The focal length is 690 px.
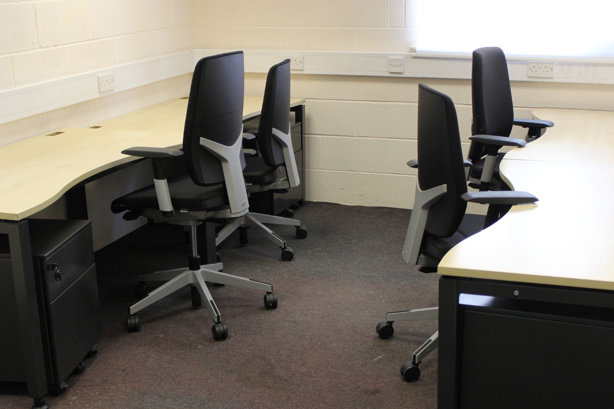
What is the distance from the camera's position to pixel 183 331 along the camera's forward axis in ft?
9.88

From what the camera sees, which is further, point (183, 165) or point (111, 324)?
point (183, 165)

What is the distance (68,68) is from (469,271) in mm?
2597

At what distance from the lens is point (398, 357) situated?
2.75 m

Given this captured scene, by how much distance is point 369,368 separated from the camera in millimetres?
2679

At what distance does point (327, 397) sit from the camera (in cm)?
249

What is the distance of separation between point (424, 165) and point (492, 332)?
774 mm

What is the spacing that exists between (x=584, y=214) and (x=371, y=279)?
4.88ft

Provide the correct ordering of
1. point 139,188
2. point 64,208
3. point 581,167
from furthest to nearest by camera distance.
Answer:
1. point 139,188
2. point 64,208
3. point 581,167

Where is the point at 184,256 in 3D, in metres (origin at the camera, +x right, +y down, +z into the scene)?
(-0.69, 0.29, 3.89)

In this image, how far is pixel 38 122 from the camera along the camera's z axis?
135 inches

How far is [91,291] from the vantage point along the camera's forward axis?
2729 millimetres

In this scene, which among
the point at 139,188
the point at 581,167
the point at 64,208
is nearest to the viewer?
the point at 581,167

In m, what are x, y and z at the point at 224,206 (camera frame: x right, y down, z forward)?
(-0.36, 0.01, 3.04)

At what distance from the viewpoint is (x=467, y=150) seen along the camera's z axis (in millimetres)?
4456

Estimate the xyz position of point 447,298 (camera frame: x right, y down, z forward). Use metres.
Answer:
(0.38, 0.25, 1.86)

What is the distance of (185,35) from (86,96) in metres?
1.24

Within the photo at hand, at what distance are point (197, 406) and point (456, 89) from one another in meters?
2.74

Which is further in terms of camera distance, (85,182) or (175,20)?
(175,20)

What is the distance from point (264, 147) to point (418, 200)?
1311 millimetres

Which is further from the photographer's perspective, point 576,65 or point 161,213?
point 576,65

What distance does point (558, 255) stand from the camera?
73.8 inches

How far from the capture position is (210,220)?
3.13 metres
